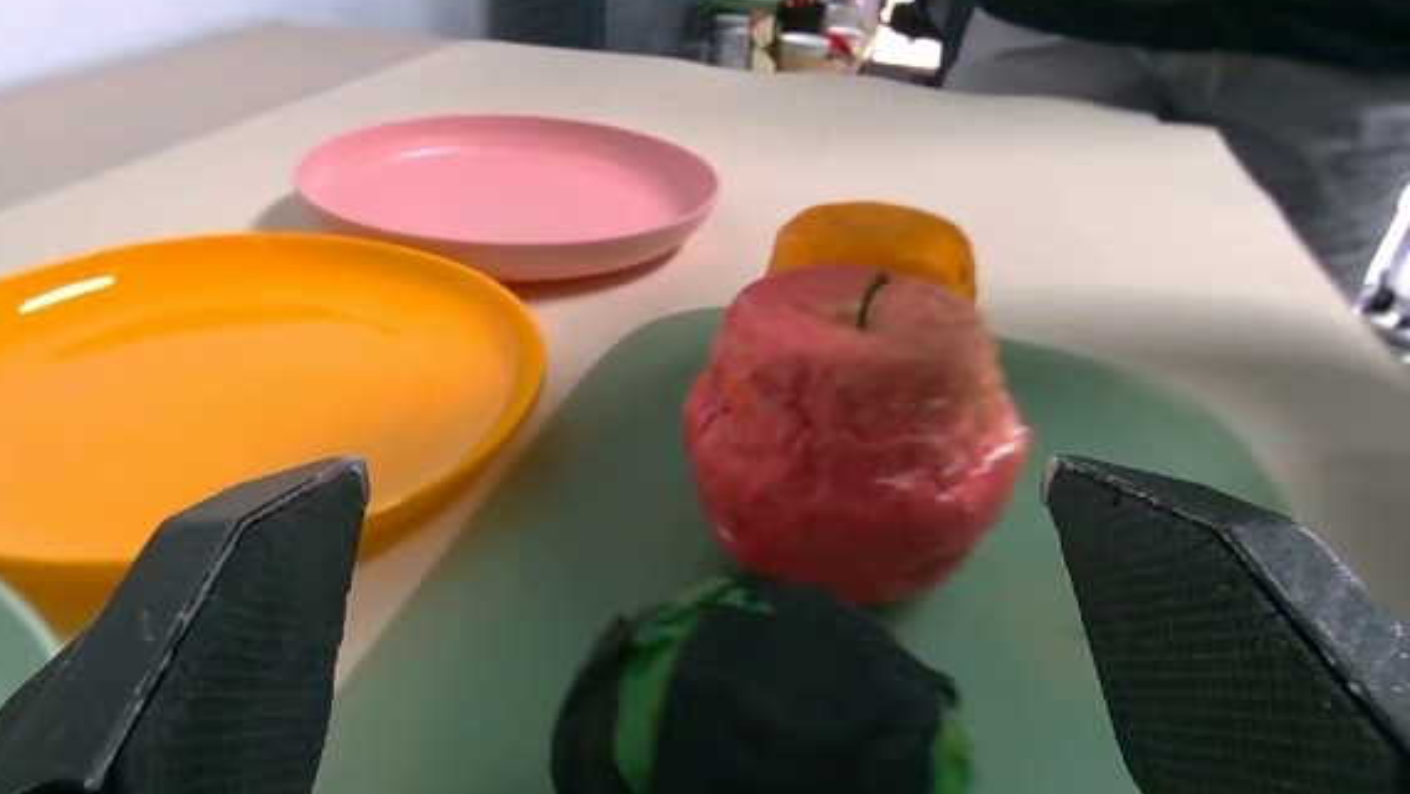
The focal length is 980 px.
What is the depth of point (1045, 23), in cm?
86.4
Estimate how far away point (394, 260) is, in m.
0.37
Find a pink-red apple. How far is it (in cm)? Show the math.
Location: (857, 434)
Opposite edges: (697, 379), (1015, 482)
Size in pixels = √((1015 - 697)² + (482 - 379)²) = 334 px
Physical size ≈ 7.6 cm
Depth = focal length · physical size / size in pixels = 980 · 7.6 / 334 = 22.3 cm
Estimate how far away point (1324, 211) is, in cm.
87.1
